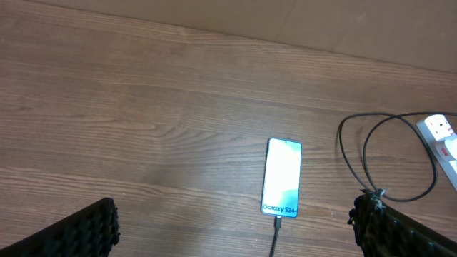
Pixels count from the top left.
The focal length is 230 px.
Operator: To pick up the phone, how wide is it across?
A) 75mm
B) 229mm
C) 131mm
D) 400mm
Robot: A
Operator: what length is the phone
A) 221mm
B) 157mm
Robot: B
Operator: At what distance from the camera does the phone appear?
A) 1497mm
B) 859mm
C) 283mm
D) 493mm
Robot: D
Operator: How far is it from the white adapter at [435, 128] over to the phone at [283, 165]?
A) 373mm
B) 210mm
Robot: A
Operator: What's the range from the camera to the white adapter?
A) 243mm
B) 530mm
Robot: B
